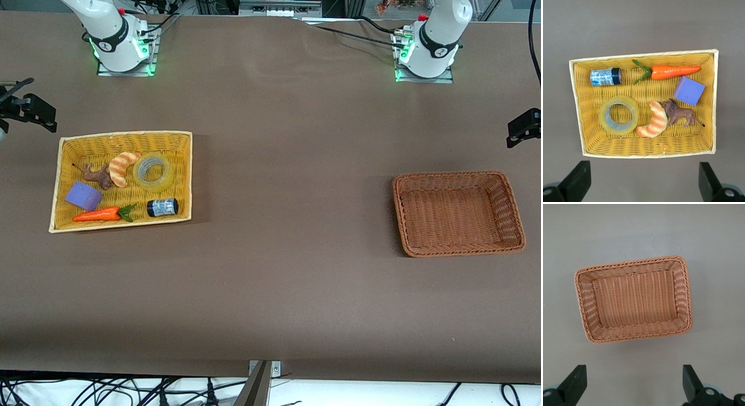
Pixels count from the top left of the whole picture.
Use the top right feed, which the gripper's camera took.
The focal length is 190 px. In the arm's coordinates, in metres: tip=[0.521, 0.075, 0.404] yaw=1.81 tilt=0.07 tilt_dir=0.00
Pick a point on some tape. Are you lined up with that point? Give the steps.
Tape: at (619, 116)
Where the gripper would land: (656, 94)
Gap right in the picture ≈ -0.116 m
Gap up in the picture ≈ -0.070 m
Picture right, in the arm's axes = (cos(yaw), sin(yaw)) = (cos(1.81), sin(1.81)) = (-0.237, 0.972)
Picture up, in the arm's axes = (-sin(yaw), cos(yaw)) = (-0.972, -0.237)
Move = gap right × picture right + gap up × picture up = -0.116 × (-0.237, 0.972) + (-0.070) × (-0.972, -0.237) = (0.096, -0.096) m
Goal = tip + move = (0.521, 0.075) + (0.096, -0.096) = (0.617, -0.021) m
Length of the move = √(0.096² + (-0.096)²) = 0.136 m
Lined up (within 0.02 m)? 0.136 ≥ 0.02, so no
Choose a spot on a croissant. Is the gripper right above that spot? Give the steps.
Croissant: at (653, 120)
Where the gripper would land: (656, 94)
Gap right in the picture ≈ -0.008 m
Gap up in the picture ≈ -0.075 m
Picture right, in the arm's axes = (cos(yaw), sin(yaw)) = (cos(1.81), sin(1.81)) = (-0.237, 0.972)
Picture up, in the arm's axes = (-sin(yaw), cos(yaw)) = (-0.972, -0.237)
Move = gap right × picture right + gap up × picture up = -0.008 × (-0.237, 0.972) + (-0.075) × (-0.972, -0.237) = (0.075, 0.010) m
Goal = tip + move = (0.521, 0.075) + (0.075, 0.010) = (0.596, 0.085) m
Length of the move = √(0.075² + 0.010²) = 0.076 m
Lined up (within 0.02 m)? 0.076 ≥ 0.02, so no
